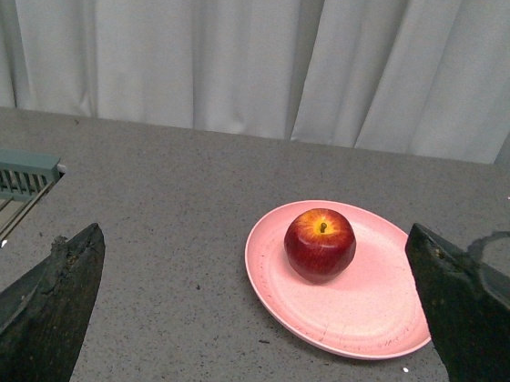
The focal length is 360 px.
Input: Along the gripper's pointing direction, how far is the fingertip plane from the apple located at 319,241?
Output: about 22.6 centimeters
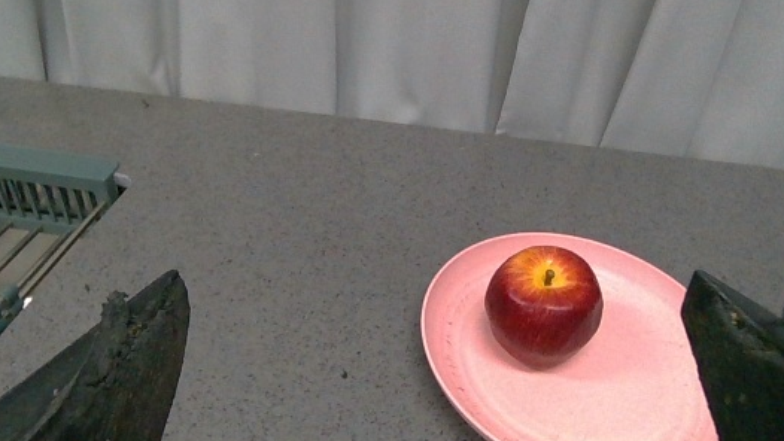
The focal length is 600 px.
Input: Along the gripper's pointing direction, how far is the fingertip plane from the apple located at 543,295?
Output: about 22.9 centimeters
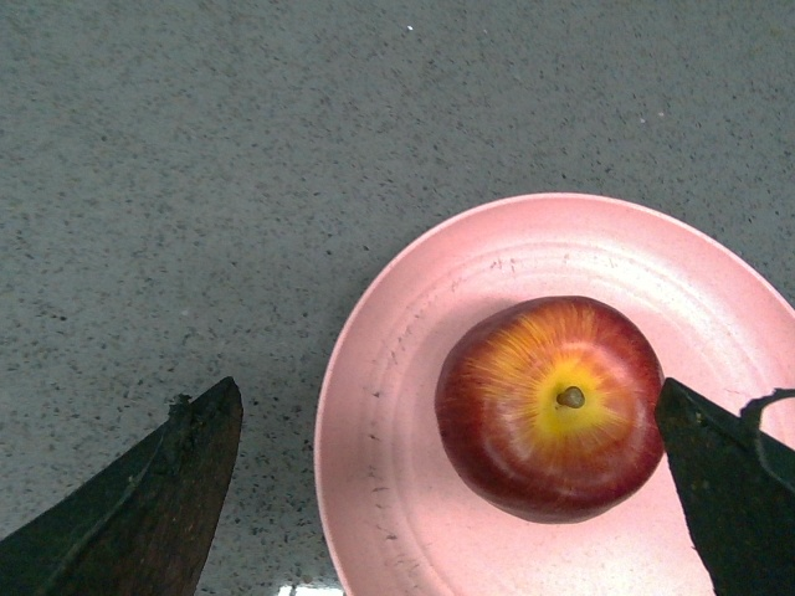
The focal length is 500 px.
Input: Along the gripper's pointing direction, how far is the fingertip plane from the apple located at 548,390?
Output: about 4.3 centimeters
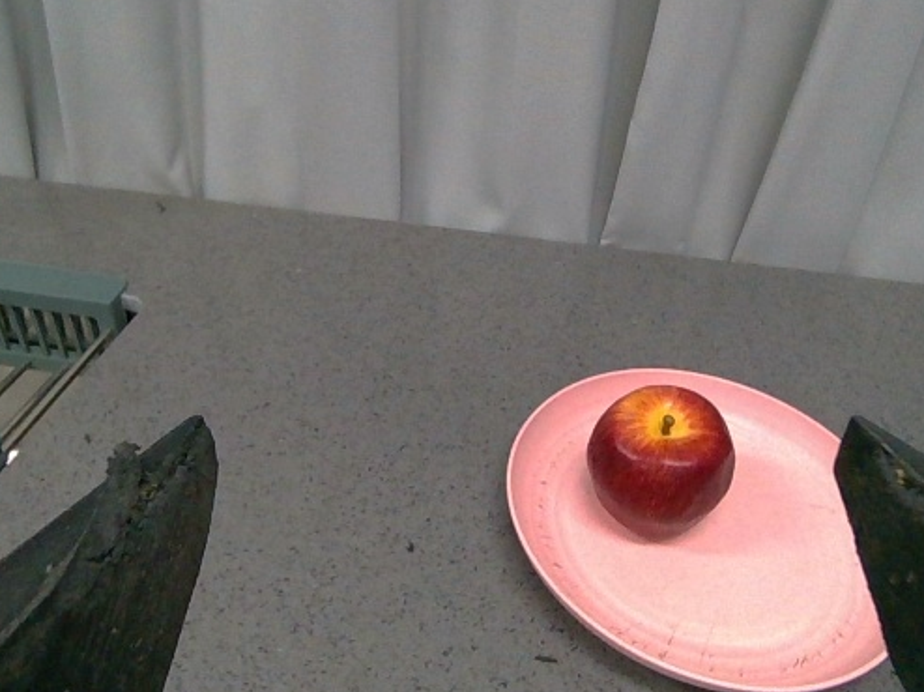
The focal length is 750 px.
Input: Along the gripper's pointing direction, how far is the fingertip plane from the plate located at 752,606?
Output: about 18.4 centimeters
